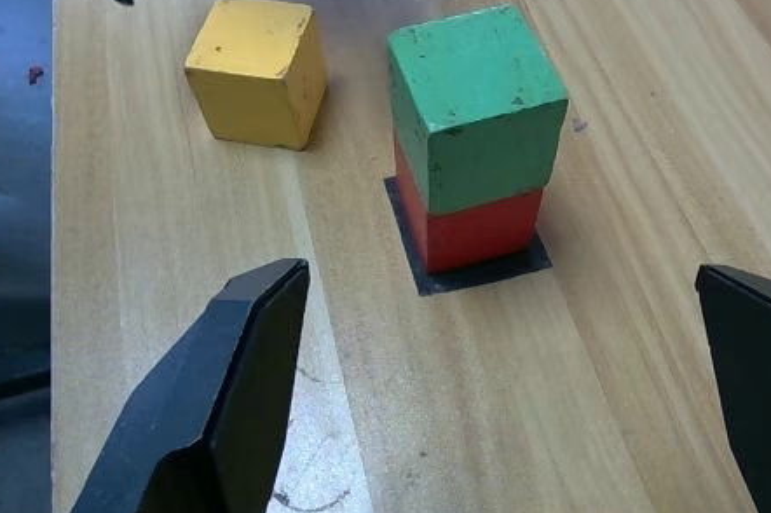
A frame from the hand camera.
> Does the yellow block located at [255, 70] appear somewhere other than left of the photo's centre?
No
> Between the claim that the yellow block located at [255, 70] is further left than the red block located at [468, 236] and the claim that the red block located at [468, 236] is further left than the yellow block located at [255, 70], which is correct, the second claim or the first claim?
The first claim
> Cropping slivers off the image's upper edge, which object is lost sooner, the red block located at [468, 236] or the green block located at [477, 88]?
The green block
